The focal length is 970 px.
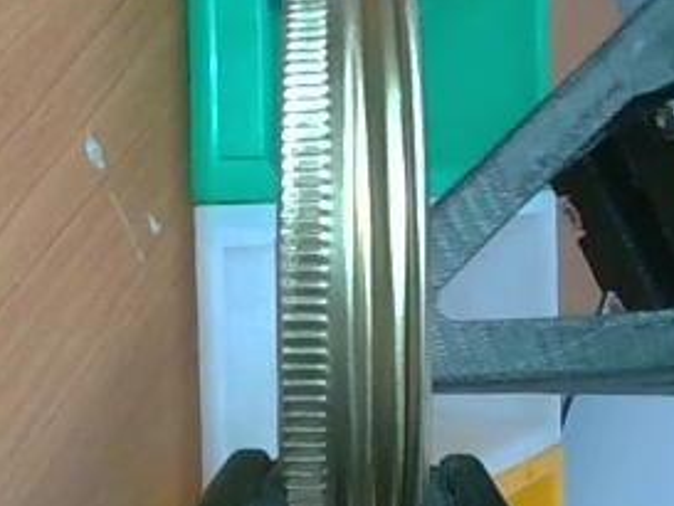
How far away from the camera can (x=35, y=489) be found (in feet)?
1.104

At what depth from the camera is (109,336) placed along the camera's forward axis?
0.358m

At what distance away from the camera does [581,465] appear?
0.659 meters

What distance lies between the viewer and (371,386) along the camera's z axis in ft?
0.267

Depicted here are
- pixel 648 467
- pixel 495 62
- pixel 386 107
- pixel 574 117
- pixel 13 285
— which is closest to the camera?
pixel 386 107

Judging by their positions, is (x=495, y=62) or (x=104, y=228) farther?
(x=495, y=62)

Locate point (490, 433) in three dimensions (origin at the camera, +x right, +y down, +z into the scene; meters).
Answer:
(0.070, 0.081, 0.448)

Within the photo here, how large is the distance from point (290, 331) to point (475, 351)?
0.249ft

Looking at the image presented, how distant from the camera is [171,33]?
0.375 meters

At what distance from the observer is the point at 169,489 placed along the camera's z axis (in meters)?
0.383

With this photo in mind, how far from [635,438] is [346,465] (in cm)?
61.3

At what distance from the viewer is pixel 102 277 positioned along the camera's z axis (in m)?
0.355

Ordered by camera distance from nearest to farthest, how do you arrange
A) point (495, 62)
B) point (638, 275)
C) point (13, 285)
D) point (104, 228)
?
point (638, 275) → point (13, 285) → point (104, 228) → point (495, 62)

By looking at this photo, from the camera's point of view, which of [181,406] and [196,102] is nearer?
[196,102]

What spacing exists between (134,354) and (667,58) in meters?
0.257

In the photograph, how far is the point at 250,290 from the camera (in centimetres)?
35.5

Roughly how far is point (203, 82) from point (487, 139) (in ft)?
0.550

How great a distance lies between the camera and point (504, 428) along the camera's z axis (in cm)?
45.6

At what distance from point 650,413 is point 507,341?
54.9 cm

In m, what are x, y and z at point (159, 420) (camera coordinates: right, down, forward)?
(-0.068, 0.064, 0.378)

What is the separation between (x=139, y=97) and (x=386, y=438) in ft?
0.991

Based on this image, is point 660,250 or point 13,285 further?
point 13,285

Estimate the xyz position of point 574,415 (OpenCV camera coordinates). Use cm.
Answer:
(16.6, 11.3, 69.0)
